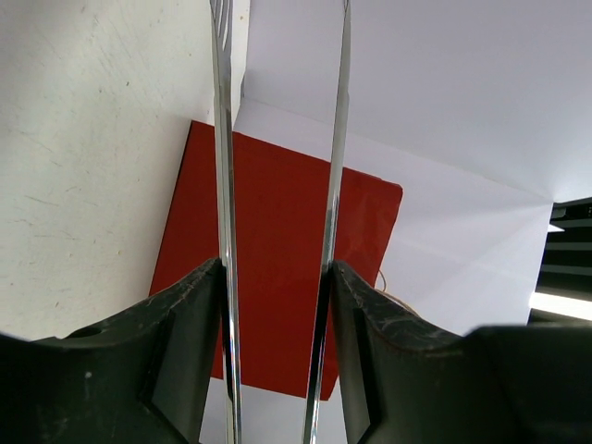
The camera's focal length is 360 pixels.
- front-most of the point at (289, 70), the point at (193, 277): point at (193, 277)
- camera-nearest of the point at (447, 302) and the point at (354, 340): point at (354, 340)
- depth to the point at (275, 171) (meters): 0.421
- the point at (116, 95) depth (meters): 0.212
